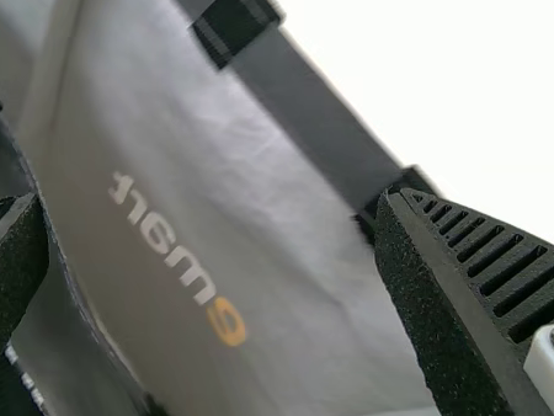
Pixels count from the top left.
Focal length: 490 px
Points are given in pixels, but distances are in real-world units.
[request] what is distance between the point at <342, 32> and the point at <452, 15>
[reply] 146 mm
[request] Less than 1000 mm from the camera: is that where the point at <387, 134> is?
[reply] yes
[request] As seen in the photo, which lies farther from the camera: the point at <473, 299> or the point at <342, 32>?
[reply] the point at <342, 32>
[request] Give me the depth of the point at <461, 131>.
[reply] 599 mm
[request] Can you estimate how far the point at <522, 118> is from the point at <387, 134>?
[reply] 179 mm
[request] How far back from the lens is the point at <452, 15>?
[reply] 573 mm
